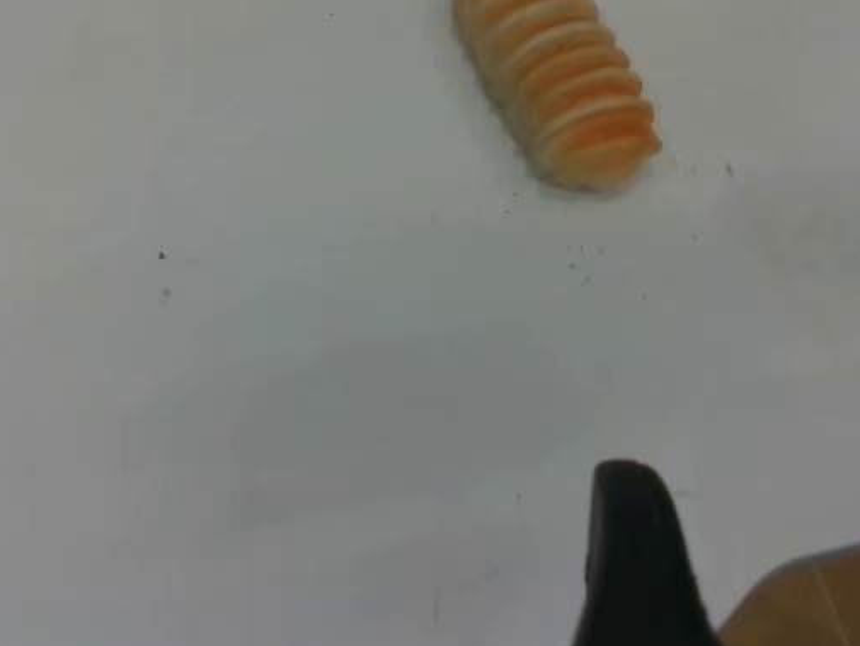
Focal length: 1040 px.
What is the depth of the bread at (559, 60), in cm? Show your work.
Physical size ~ 6.3 cm
Edge pixels: (495, 100), (609, 30)
Apparent size = sqrt((609 - 495)**2 + (100 - 30)**2) = 134 px
Depth = focal length * physical size / apparent size = 1040 * 6.3 / 134 = 48.9 cm
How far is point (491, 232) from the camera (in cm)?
49.0
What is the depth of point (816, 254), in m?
0.48
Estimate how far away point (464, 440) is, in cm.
44.1
